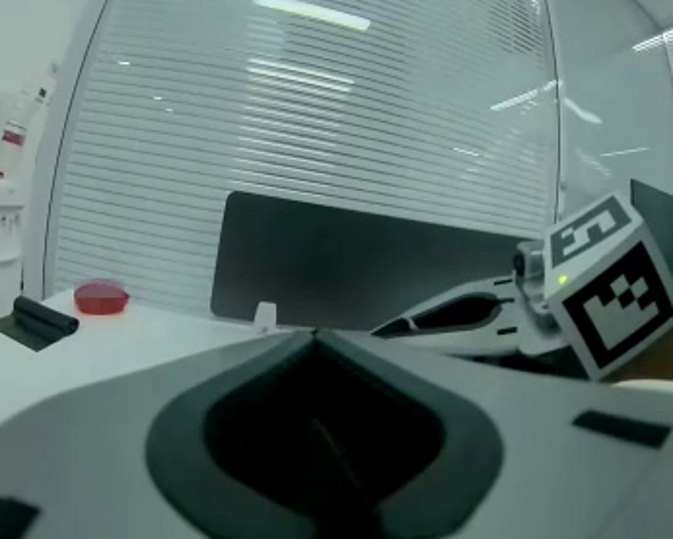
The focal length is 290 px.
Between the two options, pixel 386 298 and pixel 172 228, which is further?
pixel 386 298

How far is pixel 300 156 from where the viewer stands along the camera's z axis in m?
0.54

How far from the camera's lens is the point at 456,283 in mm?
646

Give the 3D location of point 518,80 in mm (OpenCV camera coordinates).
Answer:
(525, -490, 638)

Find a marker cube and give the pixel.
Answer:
(615,288)

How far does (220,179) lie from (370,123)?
332mm

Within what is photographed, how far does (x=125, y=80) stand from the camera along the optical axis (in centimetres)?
41.5

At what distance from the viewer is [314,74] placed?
1.671 feet

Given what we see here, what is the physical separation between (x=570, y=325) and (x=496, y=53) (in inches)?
32.36

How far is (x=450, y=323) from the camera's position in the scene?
245mm

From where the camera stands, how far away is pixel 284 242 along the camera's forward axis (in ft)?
1.75

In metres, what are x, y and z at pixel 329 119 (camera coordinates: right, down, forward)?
(-0.010, -0.301, 0.538)

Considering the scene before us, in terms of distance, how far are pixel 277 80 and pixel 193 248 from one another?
1.234 ft

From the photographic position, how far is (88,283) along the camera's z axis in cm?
45.5

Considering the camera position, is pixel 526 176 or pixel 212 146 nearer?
pixel 212 146

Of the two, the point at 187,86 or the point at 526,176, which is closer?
the point at 187,86

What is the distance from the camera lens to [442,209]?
0.64 metres

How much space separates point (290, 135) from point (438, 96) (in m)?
0.37
